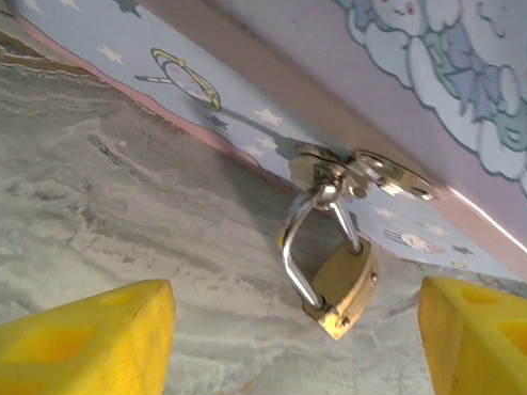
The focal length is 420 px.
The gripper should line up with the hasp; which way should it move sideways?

right

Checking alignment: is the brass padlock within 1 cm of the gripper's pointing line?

Nope

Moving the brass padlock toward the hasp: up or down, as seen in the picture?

up

